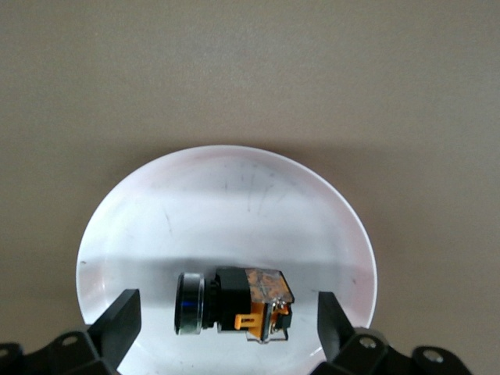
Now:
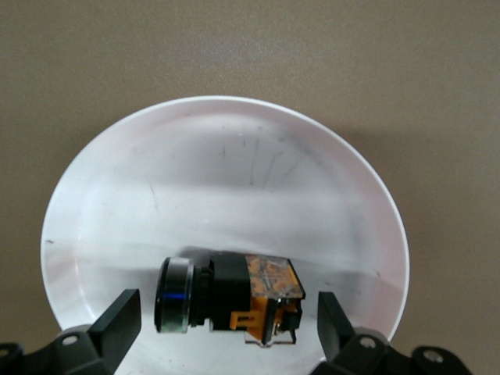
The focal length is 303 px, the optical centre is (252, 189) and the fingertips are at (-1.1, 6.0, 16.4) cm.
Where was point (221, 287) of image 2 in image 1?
[227, 295]
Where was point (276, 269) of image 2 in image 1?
[270, 280]
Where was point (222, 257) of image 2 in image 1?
[226, 271]
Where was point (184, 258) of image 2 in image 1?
[196, 273]
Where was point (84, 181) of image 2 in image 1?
[112, 212]
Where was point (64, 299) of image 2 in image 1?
[93, 310]
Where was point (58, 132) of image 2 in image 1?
[88, 171]
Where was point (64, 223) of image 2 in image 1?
[94, 246]
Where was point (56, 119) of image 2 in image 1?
[87, 161]
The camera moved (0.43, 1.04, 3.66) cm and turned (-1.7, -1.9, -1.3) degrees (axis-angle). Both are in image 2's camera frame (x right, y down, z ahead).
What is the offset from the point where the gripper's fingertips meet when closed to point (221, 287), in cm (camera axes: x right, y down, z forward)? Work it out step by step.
Match in image 1: (227, 295)
Lens distortion: small
Without the rotation = (227, 295) rotated by (1.7, 1.9, 1.3) degrees = (235, 284)
Parallax in x = 235 − 221 = 14 px
Pixels from centre = 235 − 252 = -17 px
Depth = (focal length × move right − pixels from centre × move ahead) / parallax = (303 × 0.43 − (-17) × 3.66) / 14 = (130.29 − (-62.22)) / 14 = 192.51 / 14 = 13.8 cm
Right of the camera = (x − centre x) × depth / focal length = (221 − 252) × 13.8 / 303 = -1.4 cm
Down from the camera = (y − centre y) × depth / focal length = (287 − 189) × 13.8 / 303 = 4.5 cm
Offset = (right, down, depth) − fingertips = (-1.4, 4.5, 13.8) − (-1.1, 6.0, 16.4) = (-0.3, -1.5, -2.6) cm
Between the fingers? no
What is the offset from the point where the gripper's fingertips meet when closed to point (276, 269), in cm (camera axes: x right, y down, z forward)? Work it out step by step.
Match in image 1: (270, 280)
Lens distortion: small
Without the rotation = (270, 280) rotated by (1.7, 1.9, 1.3) degrees = (278, 271)
Parallax in x = 278 − 276 = 2 px, too small to triangulate
Depth by eye ≈ 15.4 cm
Right of the camera = (x − centre x) × depth / focal length = (276 − 252) × 15.4 / 303 = 1.2 cm
Down from the camera = (y − centre y) × depth / focal length = (269 − 189) × 15.4 / 303 = 4.1 cm
Offset = (right, down, depth) − fingertips = (1.2, 4.1, 15.4) − (-1.1, 6.0, 16.4) = (2.3, -1.9, -1.0) cm
Between the fingers? no
